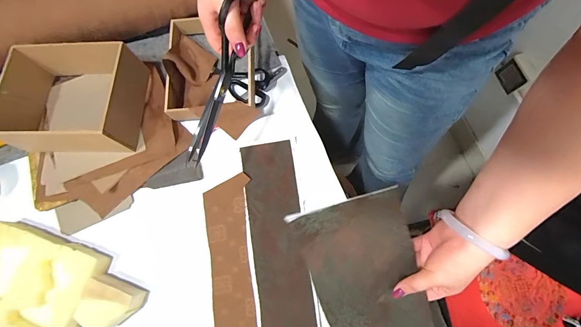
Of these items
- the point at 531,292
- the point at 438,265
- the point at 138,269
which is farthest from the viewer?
the point at 531,292

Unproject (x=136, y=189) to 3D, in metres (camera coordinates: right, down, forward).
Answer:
(-0.291, 0.050, 0.573)

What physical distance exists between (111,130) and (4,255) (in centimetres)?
29.8

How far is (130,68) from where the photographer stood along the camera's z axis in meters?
0.553

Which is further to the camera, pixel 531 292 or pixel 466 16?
pixel 531 292

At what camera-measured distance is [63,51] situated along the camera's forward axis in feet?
2.024

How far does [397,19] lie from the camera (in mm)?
348

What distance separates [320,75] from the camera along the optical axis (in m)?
0.691

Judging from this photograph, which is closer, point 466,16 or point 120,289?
point 466,16

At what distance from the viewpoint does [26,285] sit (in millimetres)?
518

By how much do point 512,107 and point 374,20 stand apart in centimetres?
88.0

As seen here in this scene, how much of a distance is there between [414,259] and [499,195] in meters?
0.138

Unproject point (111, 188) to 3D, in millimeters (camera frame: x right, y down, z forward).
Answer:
(-334, 48, 564)

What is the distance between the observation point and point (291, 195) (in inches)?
22.55

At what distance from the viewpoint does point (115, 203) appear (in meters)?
0.578

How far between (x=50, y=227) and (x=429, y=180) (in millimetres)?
1285

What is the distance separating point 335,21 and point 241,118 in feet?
0.867

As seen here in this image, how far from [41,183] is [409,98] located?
69.4 cm

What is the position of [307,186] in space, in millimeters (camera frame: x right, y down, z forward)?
(33, 44, 575)

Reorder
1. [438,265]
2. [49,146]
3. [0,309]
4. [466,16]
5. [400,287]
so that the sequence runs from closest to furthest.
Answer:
[466,16]
[438,265]
[400,287]
[0,309]
[49,146]

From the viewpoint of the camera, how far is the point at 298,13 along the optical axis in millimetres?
584

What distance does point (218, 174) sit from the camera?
627mm

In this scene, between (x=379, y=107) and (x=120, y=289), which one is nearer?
(x=120, y=289)
